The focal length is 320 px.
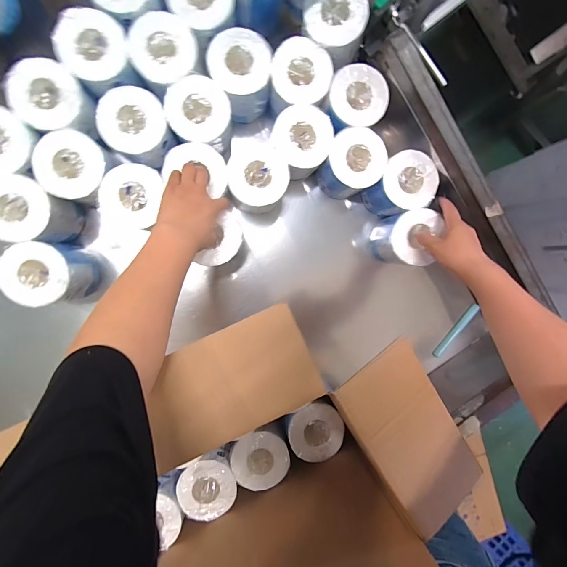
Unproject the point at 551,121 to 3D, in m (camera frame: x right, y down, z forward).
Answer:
(1.131, -0.684, 1.343)

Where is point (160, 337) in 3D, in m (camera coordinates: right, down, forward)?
(-0.113, 0.050, 0.293)

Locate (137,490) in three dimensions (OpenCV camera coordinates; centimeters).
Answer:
(-10.4, 14.8, 22.8)

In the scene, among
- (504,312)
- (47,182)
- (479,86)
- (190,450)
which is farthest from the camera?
(479,86)

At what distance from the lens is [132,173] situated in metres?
0.48

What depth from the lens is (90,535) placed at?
0.19 meters

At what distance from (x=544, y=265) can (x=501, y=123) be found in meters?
0.81

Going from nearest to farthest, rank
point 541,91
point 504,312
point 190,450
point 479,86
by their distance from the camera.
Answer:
point 190,450 < point 504,312 < point 541,91 < point 479,86

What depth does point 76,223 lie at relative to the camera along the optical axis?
553 millimetres

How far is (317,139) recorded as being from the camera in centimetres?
51.0

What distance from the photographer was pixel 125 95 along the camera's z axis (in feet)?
1.56

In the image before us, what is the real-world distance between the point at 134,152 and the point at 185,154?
0.07 metres

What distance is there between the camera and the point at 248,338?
0.32 m

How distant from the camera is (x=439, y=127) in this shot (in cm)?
48.9

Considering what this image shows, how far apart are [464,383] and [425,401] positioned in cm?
34.2

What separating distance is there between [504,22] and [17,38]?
1900 millimetres

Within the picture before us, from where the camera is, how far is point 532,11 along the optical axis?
1468mm

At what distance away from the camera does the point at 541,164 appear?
1.11 metres

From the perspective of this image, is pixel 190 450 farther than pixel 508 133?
No

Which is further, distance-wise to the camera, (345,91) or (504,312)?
(345,91)

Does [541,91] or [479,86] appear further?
[479,86]

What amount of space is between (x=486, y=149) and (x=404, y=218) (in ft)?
5.12

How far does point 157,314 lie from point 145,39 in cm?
43.6
